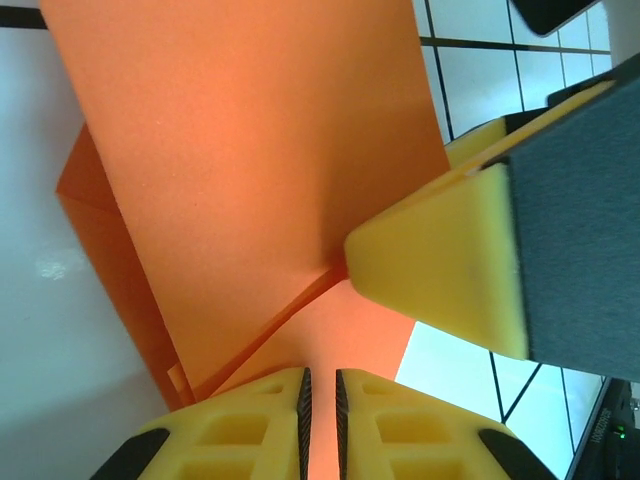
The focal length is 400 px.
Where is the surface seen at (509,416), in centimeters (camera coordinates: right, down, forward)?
(10.9, 9.9, 22.3)

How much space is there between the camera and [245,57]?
0.082m

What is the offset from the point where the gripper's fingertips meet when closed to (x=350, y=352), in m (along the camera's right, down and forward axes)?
(0.007, -0.005, 0.012)

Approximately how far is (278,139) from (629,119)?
0.208 ft

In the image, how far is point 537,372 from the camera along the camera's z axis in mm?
254

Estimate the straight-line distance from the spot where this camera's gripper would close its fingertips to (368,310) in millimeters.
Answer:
25

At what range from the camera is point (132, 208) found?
6.8 centimetres

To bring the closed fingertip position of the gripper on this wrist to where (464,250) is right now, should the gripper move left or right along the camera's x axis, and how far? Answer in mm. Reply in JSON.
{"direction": "right", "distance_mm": 25}

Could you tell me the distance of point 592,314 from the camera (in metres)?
0.066

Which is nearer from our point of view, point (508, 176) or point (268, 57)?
point (508, 176)

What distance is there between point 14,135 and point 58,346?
1.65 inches

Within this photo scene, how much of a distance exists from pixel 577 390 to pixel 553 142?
0.330 meters

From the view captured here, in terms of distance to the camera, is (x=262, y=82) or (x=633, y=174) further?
(x=262, y=82)

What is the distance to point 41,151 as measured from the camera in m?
0.078

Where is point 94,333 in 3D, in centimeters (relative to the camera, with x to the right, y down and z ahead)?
(-4.7, 1.9, 8.3)

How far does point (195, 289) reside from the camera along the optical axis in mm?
77

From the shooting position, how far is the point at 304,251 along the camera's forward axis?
3.74 inches

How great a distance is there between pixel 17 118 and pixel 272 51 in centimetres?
5.2

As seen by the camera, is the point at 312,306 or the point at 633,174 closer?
the point at 633,174

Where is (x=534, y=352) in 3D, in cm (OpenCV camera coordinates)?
(3.8, 1.9, 6.9)

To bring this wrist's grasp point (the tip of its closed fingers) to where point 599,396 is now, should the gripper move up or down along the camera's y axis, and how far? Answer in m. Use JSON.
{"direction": "down", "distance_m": 0.107}

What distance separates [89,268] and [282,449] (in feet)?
0.182

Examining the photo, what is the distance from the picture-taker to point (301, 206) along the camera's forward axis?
0.094 m

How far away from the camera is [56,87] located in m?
0.080

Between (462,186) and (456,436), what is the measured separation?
4.1 centimetres
